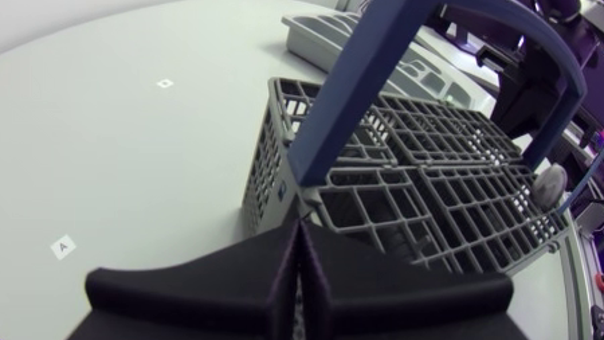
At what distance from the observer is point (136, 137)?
0.858 ft

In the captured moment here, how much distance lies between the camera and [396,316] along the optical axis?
3.9 centimetres

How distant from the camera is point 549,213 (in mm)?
178

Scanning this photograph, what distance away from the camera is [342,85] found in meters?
0.105

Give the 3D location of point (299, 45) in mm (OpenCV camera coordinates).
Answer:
(-3, -208, 479)

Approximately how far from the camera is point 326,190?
0.416 ft

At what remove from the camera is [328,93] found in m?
0.111

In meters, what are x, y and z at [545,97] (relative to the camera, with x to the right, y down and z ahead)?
(0.239, -0.065, 0.221)

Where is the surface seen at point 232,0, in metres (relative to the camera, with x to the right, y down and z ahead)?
(-0.168, -0.407, 0.642)

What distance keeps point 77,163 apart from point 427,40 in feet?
3.872

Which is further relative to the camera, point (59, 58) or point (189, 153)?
point (59, 58)

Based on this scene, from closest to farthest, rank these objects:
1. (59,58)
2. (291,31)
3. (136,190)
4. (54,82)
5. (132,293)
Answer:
1. (132,293)
2. (136,190)
3. (54,82)
4. (59,58)
5. (291,31)

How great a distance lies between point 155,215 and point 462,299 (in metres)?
0.225

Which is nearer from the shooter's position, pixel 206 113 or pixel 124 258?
pixel 124 258

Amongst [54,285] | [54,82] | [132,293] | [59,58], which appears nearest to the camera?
[132,293]

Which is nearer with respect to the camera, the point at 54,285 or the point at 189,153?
the point at 54,285

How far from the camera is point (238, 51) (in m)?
0.447

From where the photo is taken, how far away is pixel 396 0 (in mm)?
84

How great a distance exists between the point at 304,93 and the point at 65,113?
0.859 ft

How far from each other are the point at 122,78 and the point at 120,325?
36.2 centimetres

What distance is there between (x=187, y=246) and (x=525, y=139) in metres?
0.818

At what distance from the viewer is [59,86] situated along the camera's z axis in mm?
267

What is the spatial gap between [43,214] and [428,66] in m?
0.711
